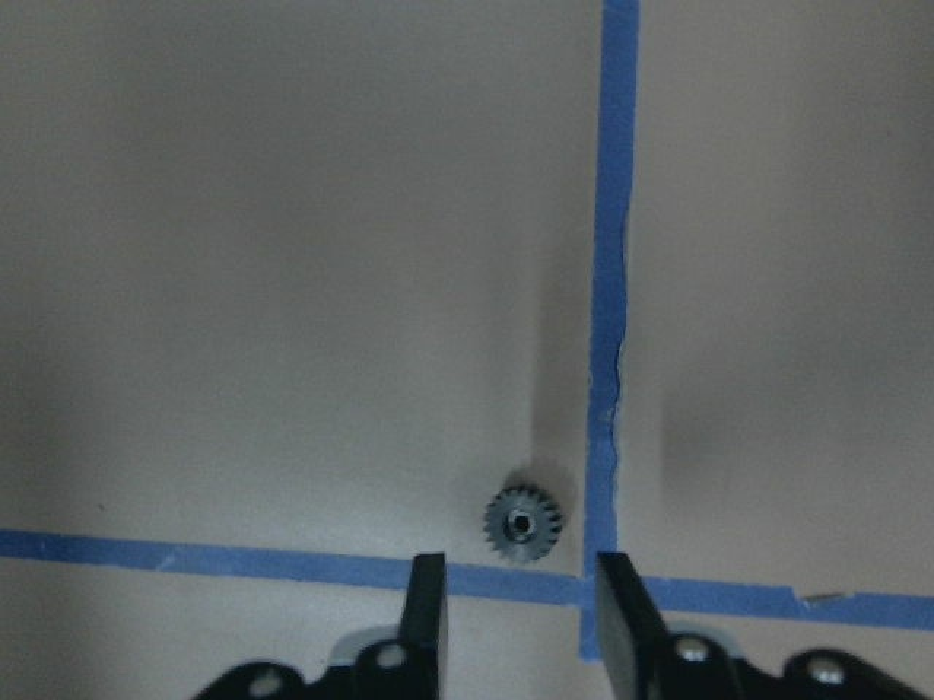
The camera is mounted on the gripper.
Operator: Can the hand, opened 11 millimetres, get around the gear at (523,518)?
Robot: no
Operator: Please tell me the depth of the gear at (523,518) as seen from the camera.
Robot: around 7.9 inches
